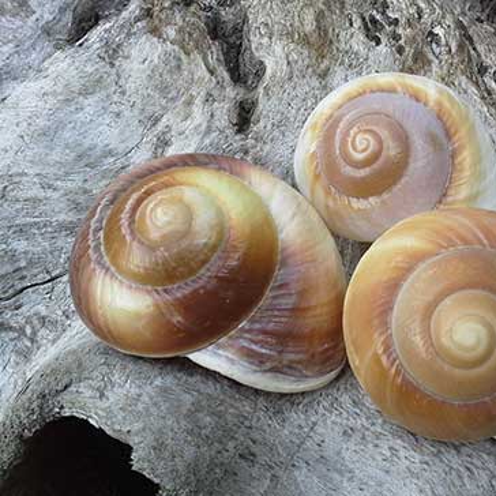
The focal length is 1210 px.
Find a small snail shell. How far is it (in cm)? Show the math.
Location: (214, 271)
Endpoints: (86, 220), (339, 326)
Size in the image = √((339 − 86)² + (326 − 220)²) = 274 px
Physical size ≈ 5.5 cm
Depth = focal length × physical size ÷ size in the image = 1210 × 5.5 ÷ 274 = 24.3 cm
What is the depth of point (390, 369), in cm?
23.5
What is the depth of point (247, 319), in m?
0.25
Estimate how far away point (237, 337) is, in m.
0.25
